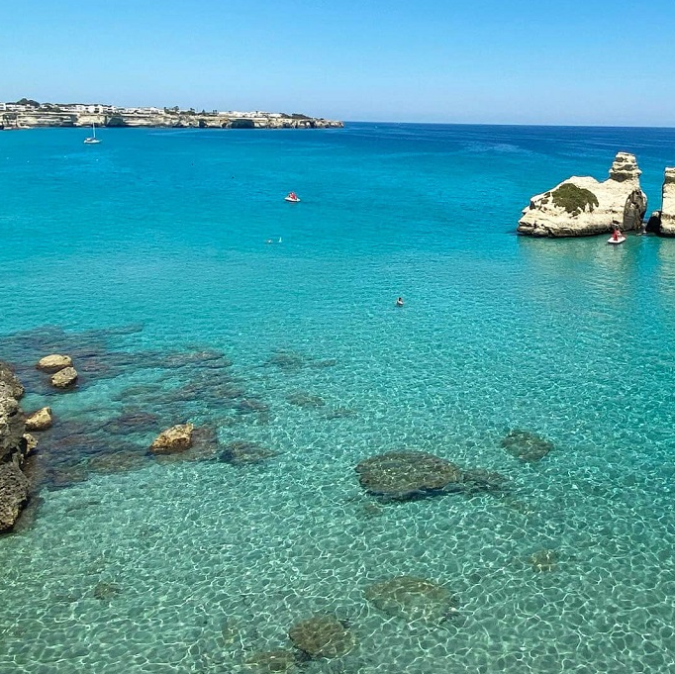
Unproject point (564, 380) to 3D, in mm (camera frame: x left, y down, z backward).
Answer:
(-8851, 1651, -26066)

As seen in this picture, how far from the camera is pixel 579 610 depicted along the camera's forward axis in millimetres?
14607

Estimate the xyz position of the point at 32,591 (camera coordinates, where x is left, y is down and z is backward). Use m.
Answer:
(6.73, 5.57, -14.82)

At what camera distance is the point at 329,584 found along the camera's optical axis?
50.3 ft

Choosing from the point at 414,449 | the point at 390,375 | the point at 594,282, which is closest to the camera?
the point at 414,449

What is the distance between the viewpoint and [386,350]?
95.3 feet

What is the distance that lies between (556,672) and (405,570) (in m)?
3.79

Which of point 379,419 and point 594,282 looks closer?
point 379,419

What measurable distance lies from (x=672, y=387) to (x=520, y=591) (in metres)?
14.1

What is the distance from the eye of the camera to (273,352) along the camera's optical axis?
2871 cm

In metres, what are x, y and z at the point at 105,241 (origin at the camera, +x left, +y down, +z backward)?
(18.76, -7.70, -52.12)

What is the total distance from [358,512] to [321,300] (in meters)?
20.1

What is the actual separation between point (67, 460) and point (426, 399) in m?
12.3

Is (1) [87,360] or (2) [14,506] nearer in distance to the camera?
(2) [14,506]

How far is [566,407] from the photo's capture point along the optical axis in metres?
23.8

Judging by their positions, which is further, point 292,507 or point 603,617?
point 292,507

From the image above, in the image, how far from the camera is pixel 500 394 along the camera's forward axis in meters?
24.8

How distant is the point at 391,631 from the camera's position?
1399cm

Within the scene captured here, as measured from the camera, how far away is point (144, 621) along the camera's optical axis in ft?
46.3

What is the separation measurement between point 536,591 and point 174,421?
504 inches

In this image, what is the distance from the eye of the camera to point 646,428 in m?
22.4

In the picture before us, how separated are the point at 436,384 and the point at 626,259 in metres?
29.4

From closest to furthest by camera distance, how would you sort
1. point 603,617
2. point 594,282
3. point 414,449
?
point 603,617 < point 414,449 < point 594,282
